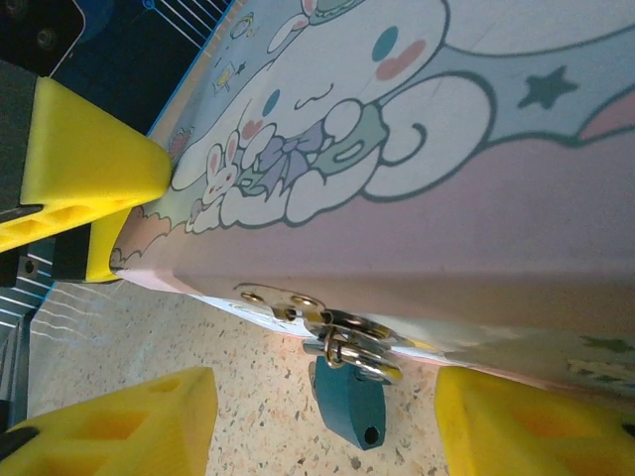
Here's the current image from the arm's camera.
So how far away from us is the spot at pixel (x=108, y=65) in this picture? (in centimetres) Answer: 60.0 centimetres from the camera.
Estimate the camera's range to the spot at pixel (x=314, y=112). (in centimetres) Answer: That's 7.2 centimetres.
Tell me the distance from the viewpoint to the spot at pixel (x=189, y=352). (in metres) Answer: Depth: 0.213 metres.
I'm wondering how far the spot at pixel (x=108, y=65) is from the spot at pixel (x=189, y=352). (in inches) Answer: Roughly 22.6 inches in a straight line.
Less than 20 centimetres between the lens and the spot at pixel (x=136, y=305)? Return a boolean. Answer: false
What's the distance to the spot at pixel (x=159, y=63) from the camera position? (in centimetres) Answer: Estimated at 63.9 centimetres.
